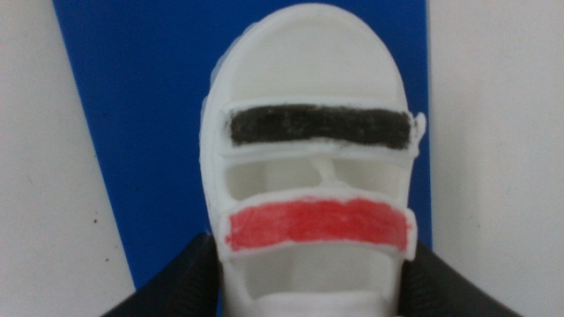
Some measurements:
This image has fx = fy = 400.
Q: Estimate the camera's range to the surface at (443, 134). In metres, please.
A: 0.142 meters
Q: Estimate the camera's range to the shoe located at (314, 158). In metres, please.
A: 0.092 meters
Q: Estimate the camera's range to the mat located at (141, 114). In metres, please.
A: 0.137 meters
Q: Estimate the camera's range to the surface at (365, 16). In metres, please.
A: 0.133 meters
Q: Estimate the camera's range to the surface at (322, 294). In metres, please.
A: 0.094 meters
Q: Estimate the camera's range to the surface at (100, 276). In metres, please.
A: 0.147 meters
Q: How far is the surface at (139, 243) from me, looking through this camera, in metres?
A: 0.148 meters
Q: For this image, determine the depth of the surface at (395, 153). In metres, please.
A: 0.096 meters
